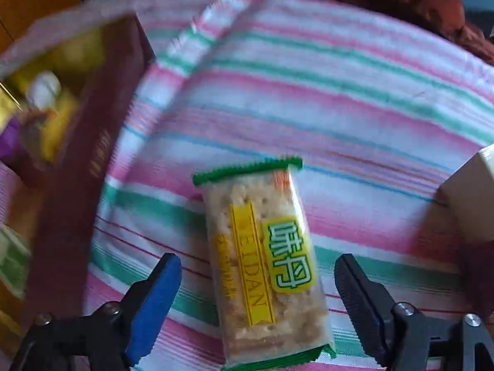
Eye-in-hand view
Q1. Find the true width of the cracker packet.
A1. About 2.0 inches, judging by the image.

Q2. Which is nearest the camera out of the cloth near (384, 107) and the cracker packet?
A2. The cracker packet is closer to the camera.

